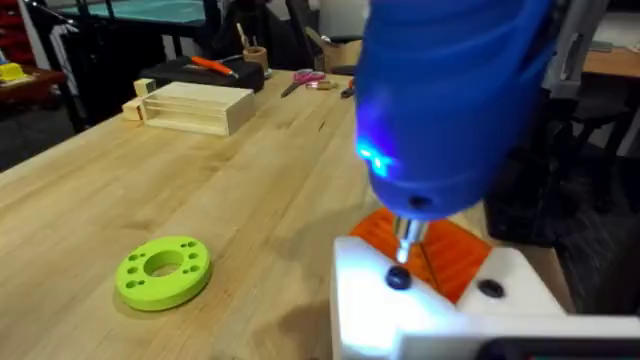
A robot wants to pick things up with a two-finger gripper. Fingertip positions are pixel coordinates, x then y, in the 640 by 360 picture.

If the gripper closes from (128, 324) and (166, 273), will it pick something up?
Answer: Yes

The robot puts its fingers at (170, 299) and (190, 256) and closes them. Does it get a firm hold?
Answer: No

